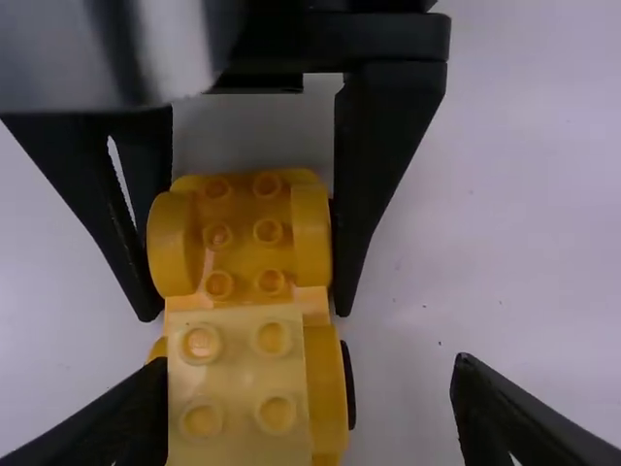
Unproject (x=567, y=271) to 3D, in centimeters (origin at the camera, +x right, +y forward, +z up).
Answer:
(9.7, 14.4, -1.3)

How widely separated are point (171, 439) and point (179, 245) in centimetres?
4.8

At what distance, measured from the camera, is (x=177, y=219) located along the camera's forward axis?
10.6 centimetres

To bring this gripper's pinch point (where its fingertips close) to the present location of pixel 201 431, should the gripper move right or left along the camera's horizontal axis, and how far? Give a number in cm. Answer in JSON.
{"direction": "left", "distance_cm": 2.6}

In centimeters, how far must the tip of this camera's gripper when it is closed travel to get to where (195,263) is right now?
4.6

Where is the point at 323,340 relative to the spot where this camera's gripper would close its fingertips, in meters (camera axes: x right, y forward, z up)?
(0.003, 0.009, 0.007)

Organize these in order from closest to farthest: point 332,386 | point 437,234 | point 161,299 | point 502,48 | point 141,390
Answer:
point 141,390 < point 332,386 < point 161,299 < point 437,234 < point 502,48

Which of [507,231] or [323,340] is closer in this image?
[323,340]

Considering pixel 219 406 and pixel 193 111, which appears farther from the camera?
pixel 193 111

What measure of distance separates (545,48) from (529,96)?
0.096 ft

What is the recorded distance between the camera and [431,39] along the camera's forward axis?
0.236 ft

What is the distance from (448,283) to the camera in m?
0.14

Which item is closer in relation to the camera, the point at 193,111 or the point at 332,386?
the point at 332,386

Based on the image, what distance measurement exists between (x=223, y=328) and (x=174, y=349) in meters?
0.01

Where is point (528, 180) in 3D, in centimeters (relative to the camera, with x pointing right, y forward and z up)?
(8.9, 15.4, 2.3)

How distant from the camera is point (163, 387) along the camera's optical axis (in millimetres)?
86

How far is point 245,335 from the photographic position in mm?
91

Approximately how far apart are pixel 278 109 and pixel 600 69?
0.15 metres

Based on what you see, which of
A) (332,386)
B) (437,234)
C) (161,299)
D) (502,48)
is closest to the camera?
(332,386)

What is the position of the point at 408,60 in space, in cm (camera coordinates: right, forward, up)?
(1.9, 7.4, 3.5)

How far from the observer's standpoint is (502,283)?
0.14 meters

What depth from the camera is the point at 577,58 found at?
17.3 centimetres

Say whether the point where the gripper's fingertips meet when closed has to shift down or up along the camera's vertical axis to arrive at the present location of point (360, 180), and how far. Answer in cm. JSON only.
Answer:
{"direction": "up", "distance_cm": 4.9}

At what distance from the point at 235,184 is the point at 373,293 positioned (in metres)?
0.06

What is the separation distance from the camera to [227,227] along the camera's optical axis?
11.4 cm

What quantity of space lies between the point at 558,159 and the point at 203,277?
5.86 inches

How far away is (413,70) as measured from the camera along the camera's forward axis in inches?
2.94
